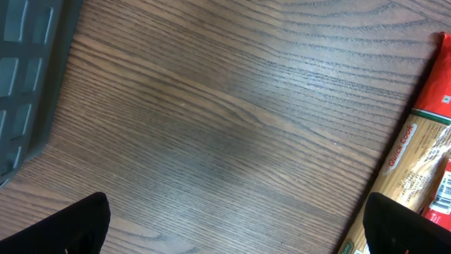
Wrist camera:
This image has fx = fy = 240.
**If the photo is revealed on screen with a downward wipe, which of the red packet @ <446, 211> or the package @ <436, 124> shows up first? Answer in JSON.**
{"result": "the package"}

**Would a gripper entering from the right border of the photo reach the red packet @ <446, 211> sooner than one entering from the left border? Answer in JSON.**
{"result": "yes"}

**If this photo were printed as a transparency, would the package @ <436, 124> appear on the left or right when viewed face-up? Answer in JSON.**
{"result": "right"}

